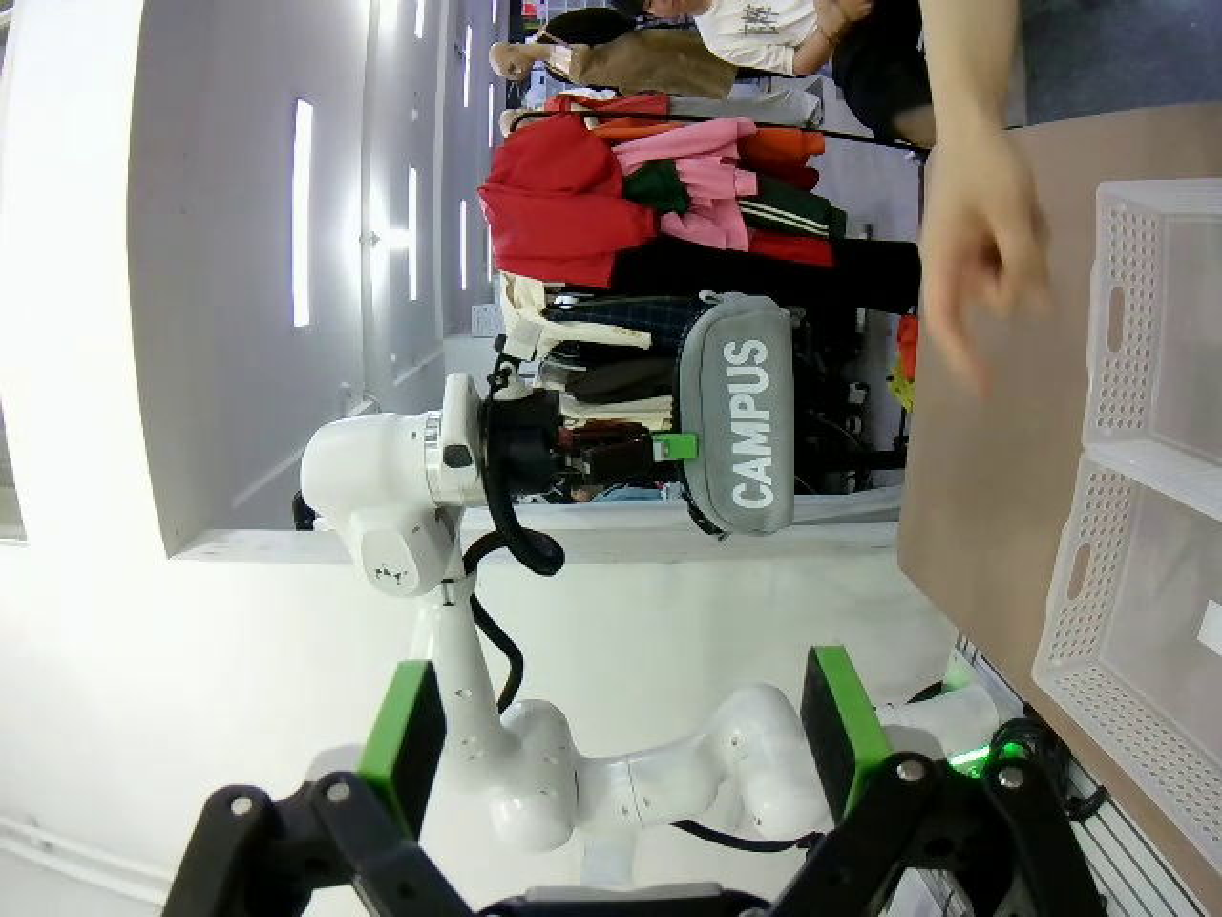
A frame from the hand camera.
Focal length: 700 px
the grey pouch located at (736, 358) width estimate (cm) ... 9.8
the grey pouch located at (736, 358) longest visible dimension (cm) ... 20.7
